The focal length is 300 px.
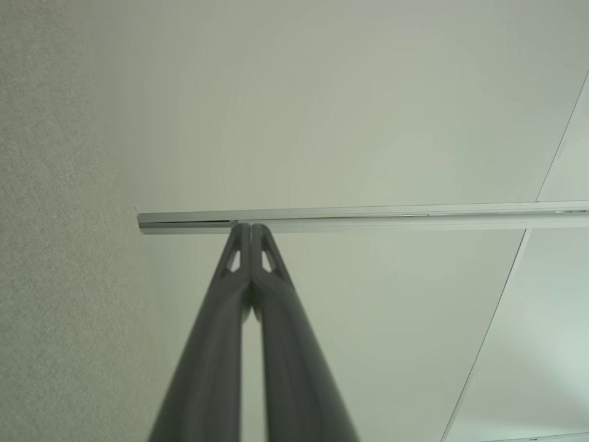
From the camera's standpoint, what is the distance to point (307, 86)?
0.544 m

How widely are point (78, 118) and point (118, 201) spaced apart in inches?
4.06

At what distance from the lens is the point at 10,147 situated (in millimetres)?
165

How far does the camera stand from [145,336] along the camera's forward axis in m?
0.380

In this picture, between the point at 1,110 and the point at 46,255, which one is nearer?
the point at 1,110

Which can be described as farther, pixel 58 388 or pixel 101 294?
pixel 101 294

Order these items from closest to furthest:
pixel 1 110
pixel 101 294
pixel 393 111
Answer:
pixel 1 110 → pixel 101 294 → pixel 393 111

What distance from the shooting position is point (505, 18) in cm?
53.2

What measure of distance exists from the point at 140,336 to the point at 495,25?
0.748 metres

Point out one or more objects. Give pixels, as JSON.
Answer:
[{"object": "metal rail", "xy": [387, 215]}]

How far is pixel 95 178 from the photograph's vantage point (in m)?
0.270

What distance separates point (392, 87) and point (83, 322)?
0.585 m

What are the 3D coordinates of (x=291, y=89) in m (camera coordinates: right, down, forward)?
(-0.006, -0.240, 0.543)

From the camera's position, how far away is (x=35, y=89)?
190 millimetres

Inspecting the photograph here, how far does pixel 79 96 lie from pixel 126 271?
192 millimetres

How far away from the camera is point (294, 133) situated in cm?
57.8

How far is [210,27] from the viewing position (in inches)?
19.12

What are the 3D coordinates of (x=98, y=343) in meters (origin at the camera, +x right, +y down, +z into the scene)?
(-0.180, 0.114, 0.258)
